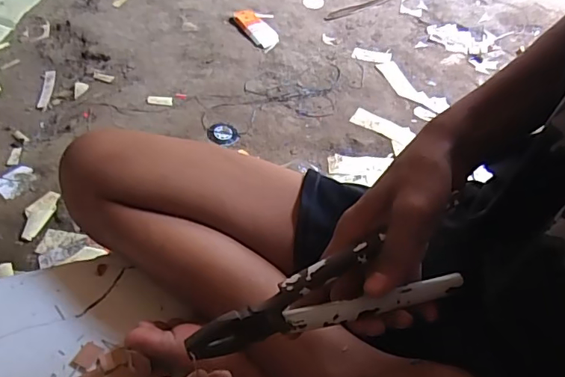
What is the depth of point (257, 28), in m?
1.056
